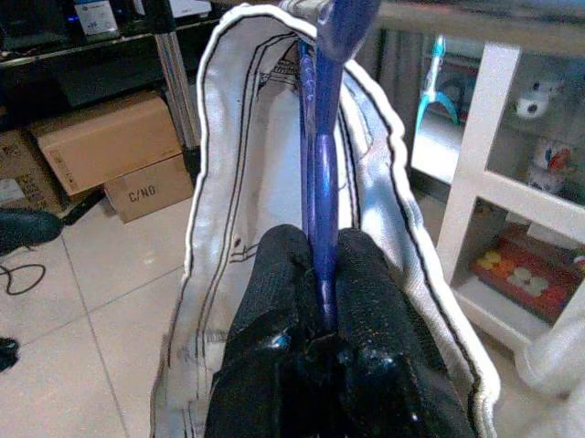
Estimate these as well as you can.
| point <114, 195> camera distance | 133.3 cm |
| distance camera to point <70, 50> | 108.1 cm |
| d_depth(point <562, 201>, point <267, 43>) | 48.0 cm |
